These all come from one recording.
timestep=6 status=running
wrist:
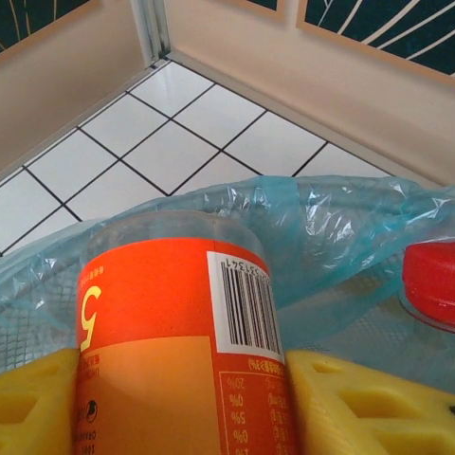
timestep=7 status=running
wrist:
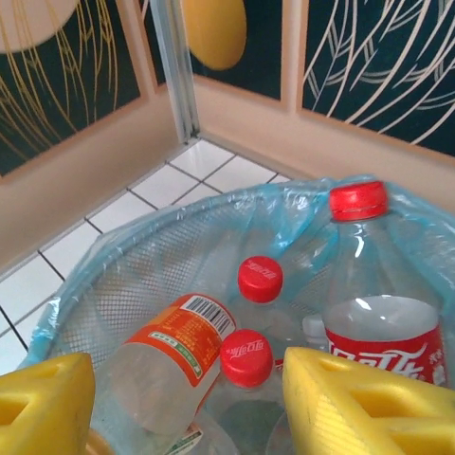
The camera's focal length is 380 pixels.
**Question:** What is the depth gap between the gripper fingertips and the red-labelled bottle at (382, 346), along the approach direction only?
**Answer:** Roughly 8.2 cm.

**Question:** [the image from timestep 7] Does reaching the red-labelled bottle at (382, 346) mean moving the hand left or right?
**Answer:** Confirmed: right.

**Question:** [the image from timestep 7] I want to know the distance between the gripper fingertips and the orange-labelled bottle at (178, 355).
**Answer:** Distance is 11.7 cm.

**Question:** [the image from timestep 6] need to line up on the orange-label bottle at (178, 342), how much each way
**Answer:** It needs 0.2 cm to the left and 1.7 cm up.

